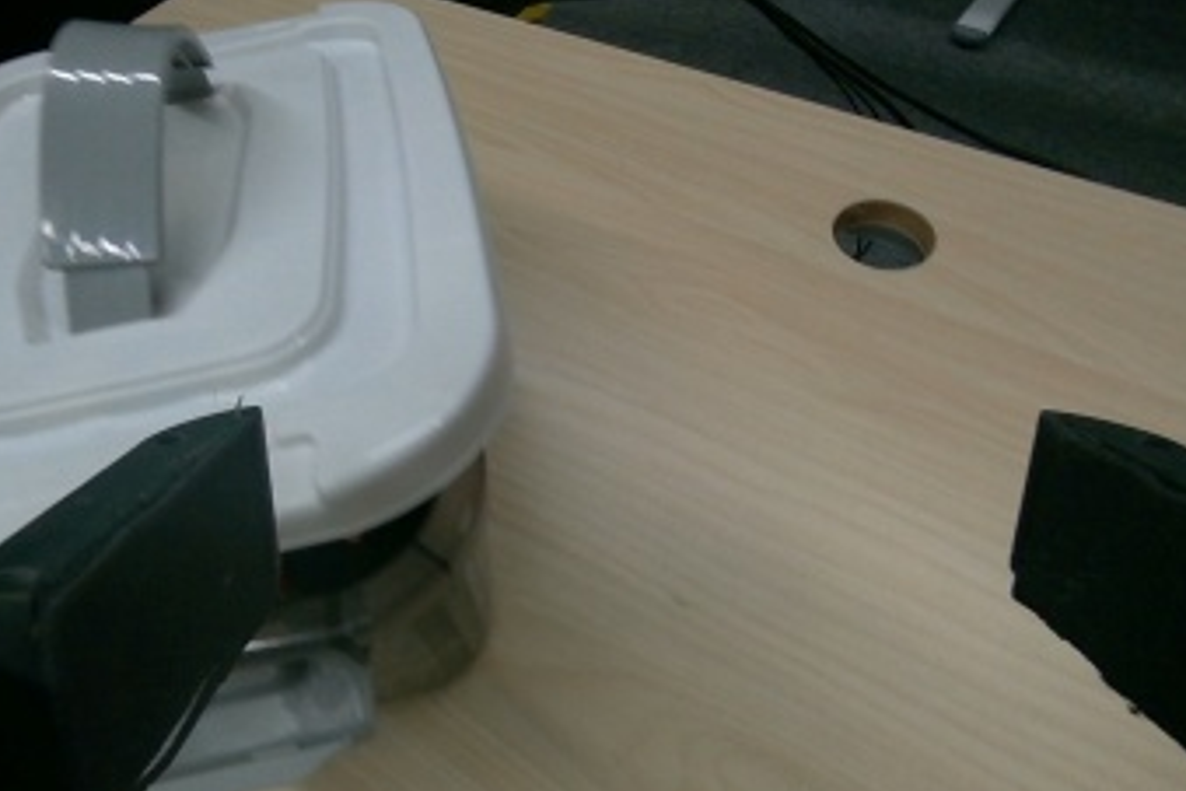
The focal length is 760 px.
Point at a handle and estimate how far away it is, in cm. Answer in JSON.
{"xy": [110, 173], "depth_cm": 19.3}
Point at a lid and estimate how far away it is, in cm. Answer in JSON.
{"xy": [267, 292], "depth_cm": 19.5}
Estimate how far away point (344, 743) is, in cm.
26.2
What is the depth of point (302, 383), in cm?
17.7
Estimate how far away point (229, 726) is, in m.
0.258
